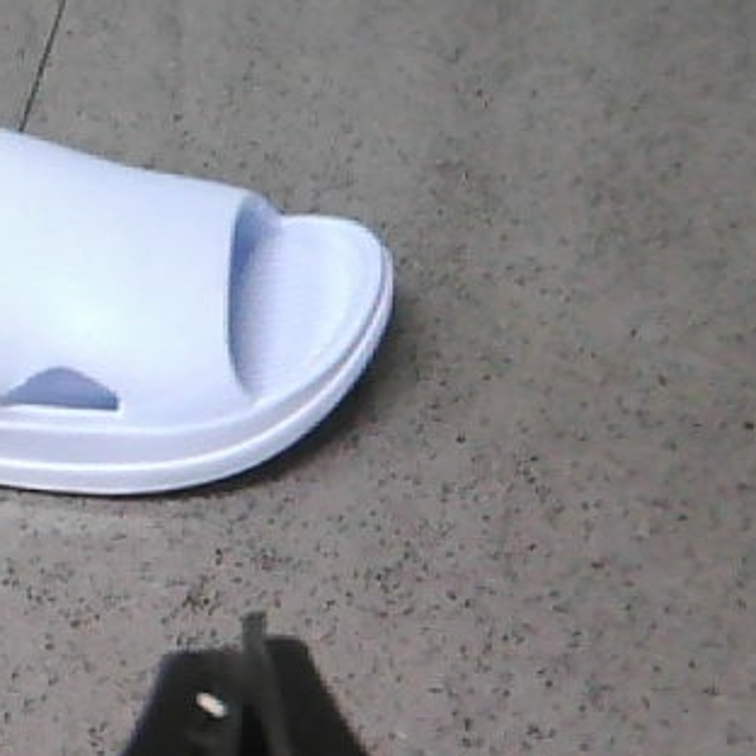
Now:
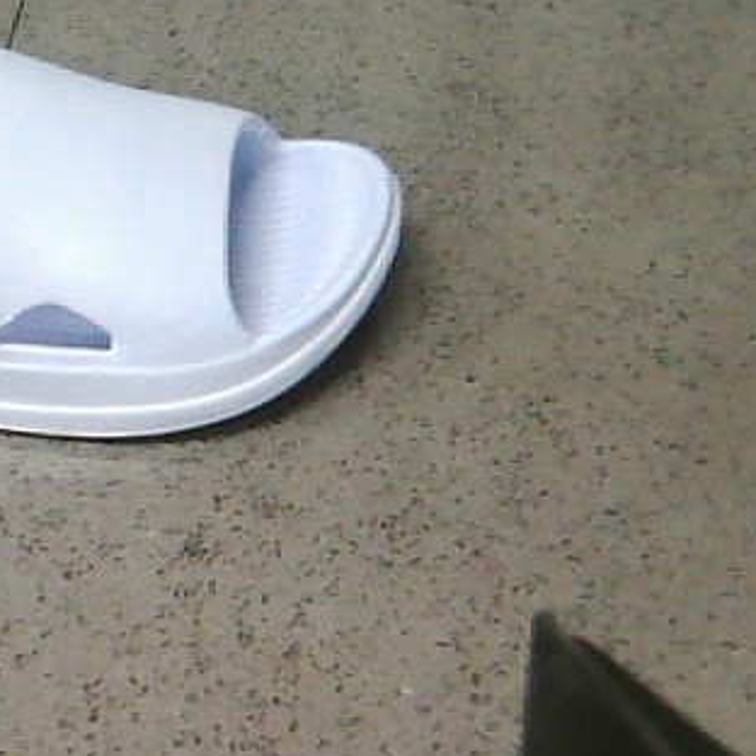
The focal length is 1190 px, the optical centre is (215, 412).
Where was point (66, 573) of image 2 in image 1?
[73, 622]
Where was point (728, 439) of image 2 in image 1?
[707, 497]
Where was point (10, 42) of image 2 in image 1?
[23, 126]
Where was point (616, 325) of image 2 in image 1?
[600, 389]
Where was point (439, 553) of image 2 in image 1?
[432, 604]
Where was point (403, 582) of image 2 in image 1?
[397, 631]
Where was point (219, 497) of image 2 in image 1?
[220, 550]
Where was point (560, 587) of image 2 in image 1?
[548, 636]
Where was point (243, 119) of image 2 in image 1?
[243, 198]
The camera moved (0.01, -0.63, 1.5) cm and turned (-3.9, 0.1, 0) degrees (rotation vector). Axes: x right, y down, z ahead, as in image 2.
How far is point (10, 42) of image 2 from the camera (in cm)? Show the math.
In image 1: (23, 126)
Lens distortion: small
With the camera's turn undone = (23, 126) rotated by (3.9, -0.1, 0) degrees = (17, 39)
Shift in x = 17 − 10 = 7 px, too small to triangulate
Estimated depth ≈ 42.9 cm
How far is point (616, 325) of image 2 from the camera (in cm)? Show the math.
In image 1: (600, 389)
Lens distortion: small
With the camera's turn undone = (600, 389) rotated by (3.9, -0.1, 0) degrees = (599, 308)
Shift in x = 599 − 616 = -17 px
Pixels from centre = 599 − 215 = 384 px
Depth = (focal length × move right − pixels from centre × move ahead) / shift = (1190 × 0.01 − 384 × 1.5) / (-17) = (11.9 − 576) / (-17) = -564.1 / (-17) = 33.2 cm
